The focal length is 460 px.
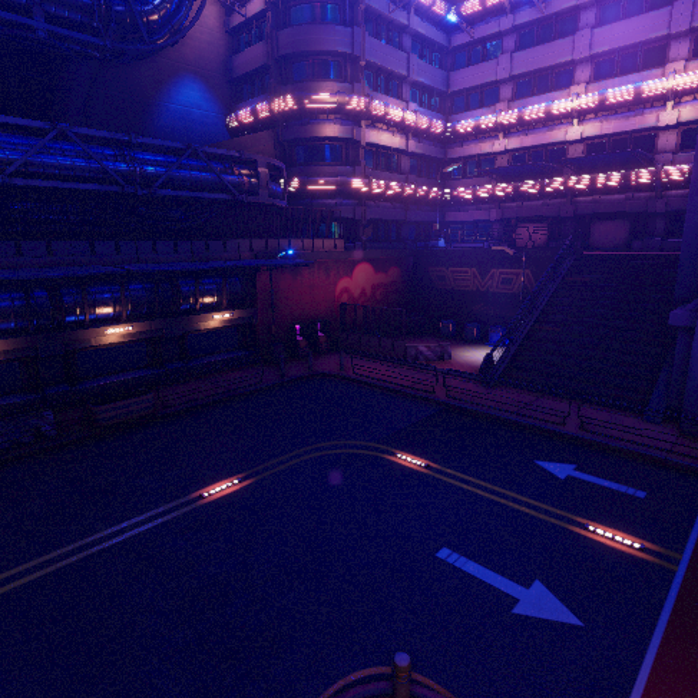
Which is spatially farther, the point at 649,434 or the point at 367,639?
the point at 649,434

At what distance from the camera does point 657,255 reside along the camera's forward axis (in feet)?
77.4

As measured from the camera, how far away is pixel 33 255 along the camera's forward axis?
56.7 feet

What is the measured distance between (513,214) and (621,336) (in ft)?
50.1

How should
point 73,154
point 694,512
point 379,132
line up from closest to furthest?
point 694,512 → point 73,154 → point 379,132

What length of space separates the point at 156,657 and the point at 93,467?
26.6ft

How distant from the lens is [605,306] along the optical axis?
73.4 ft

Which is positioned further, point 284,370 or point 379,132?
point 379,132

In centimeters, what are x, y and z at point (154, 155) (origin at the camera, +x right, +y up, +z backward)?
(-836, 830, -1965)

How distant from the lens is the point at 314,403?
19.4 meters

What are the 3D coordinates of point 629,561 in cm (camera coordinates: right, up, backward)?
(589, -445, -963)

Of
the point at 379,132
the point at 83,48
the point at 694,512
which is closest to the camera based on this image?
the point at 694,512

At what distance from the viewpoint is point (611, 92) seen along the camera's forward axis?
88.8 ft

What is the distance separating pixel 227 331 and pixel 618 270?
2081cm

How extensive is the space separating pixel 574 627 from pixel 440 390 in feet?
41.6

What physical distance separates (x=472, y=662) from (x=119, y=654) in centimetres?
577

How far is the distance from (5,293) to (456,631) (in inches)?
740

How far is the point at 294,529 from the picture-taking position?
10.8m

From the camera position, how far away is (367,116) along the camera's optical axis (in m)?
28.6

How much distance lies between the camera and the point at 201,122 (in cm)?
3050

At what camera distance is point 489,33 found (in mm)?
31841

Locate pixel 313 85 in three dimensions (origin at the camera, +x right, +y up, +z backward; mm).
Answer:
(-2128, 15641, -27203)

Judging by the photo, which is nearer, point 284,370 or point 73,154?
point 73,154
